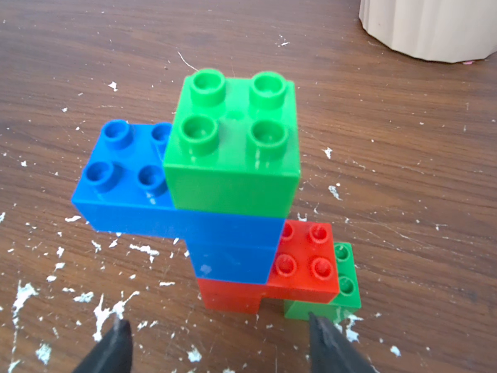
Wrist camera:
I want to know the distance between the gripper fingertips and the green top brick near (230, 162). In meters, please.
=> 0.060 m
